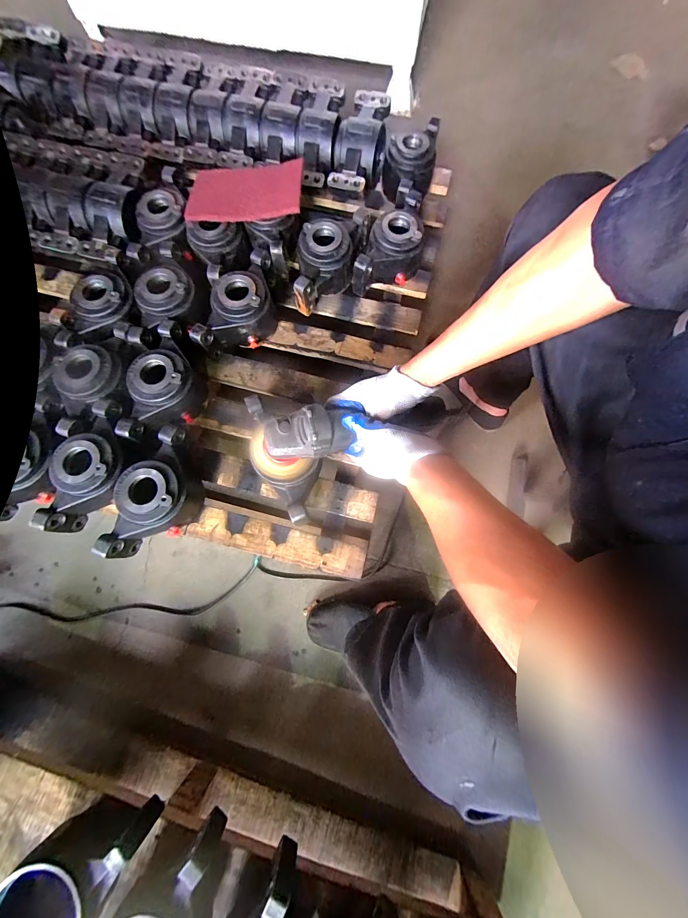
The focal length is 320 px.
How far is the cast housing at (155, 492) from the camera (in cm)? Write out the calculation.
Edges: (194, 451), (97, 554)
Physical size: about 24.1 cm
Apparent size = sqrt((194 - 97)^2 + (554 - 451)^2) = 141 px
Depth = focal length * physical size / apparent size = 320 * 24.1 / 141 = 54.7 cm
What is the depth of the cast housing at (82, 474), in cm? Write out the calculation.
Edges: (113, 399), (61, 533)
Physical size: about 24.7 cm
Apparent size = sqrt((113 - 61)^2 + (533 - 399)^2) = 144 px
Depth = focal length * physical size / apparent size = 320 * 24.7 / 144 = 54.9 cm
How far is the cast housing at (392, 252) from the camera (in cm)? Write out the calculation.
Edges: (404, 210), (362, 296)
Physical size: about 20.0 cm
Apparent size = sqrt((404 - 362)^2 + (296 - 210)^2) = 96 px
Depth = focal length * physical size / apparent size = 320 * 20.0 / 96 = 66.7 cm
